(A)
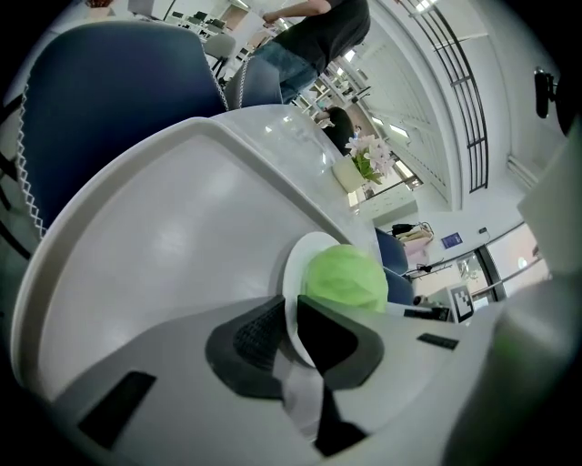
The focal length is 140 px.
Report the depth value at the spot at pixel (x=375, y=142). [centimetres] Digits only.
34.4
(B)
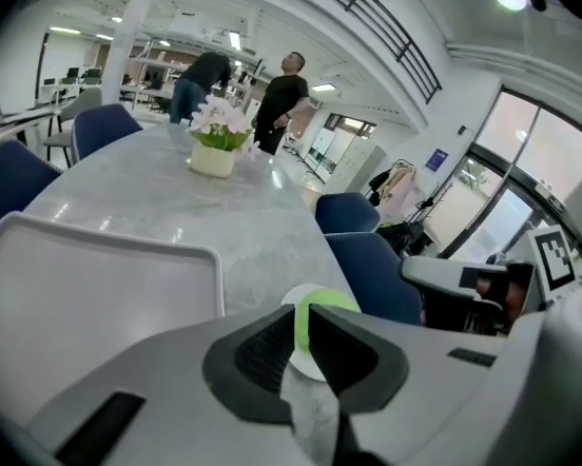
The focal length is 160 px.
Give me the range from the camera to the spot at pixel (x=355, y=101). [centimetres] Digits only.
367.4
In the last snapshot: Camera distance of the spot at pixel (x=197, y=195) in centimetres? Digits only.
32.6
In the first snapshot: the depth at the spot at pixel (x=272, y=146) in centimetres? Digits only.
23.8
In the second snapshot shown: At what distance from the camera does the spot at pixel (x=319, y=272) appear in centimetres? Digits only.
32.3
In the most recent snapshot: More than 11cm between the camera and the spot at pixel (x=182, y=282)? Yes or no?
yes
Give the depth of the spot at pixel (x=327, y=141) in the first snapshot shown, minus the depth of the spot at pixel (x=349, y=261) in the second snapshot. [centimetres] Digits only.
27.9
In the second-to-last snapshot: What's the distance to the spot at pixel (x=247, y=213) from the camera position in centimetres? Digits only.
13.3
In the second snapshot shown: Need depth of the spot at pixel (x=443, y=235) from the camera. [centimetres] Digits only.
215.3
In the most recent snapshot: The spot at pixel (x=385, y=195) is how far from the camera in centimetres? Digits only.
263.6
